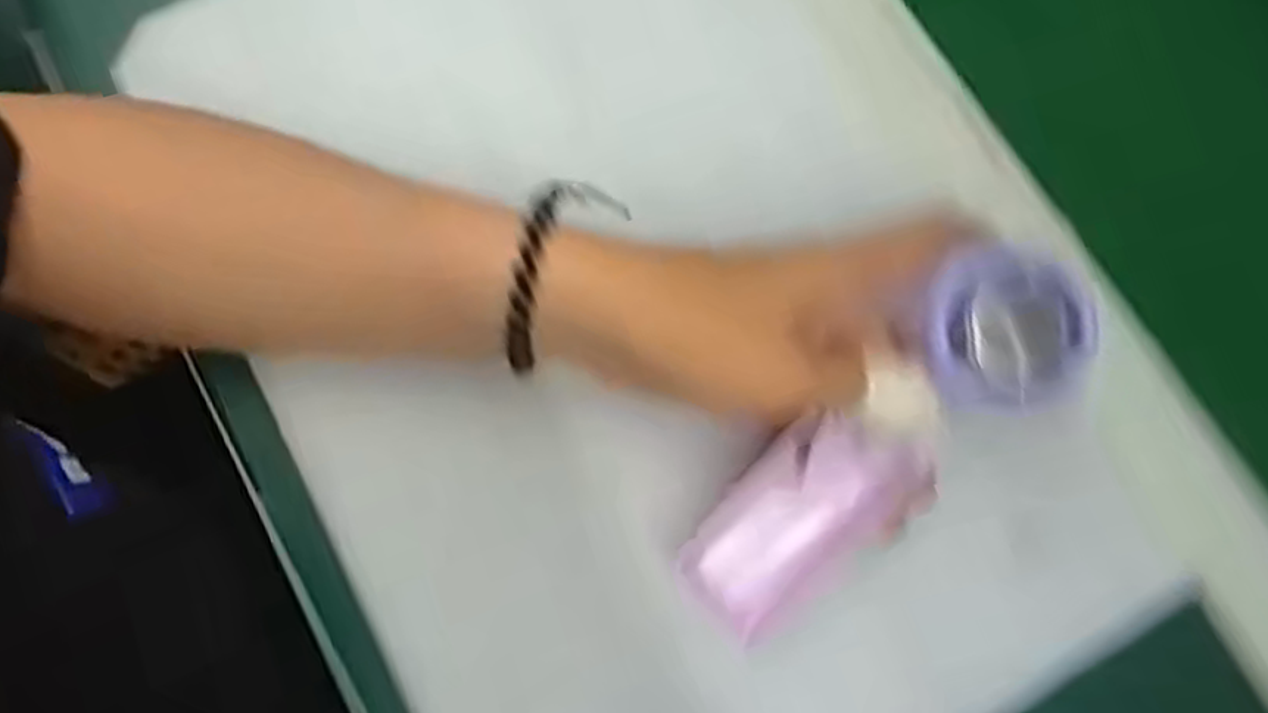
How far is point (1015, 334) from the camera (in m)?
0.325
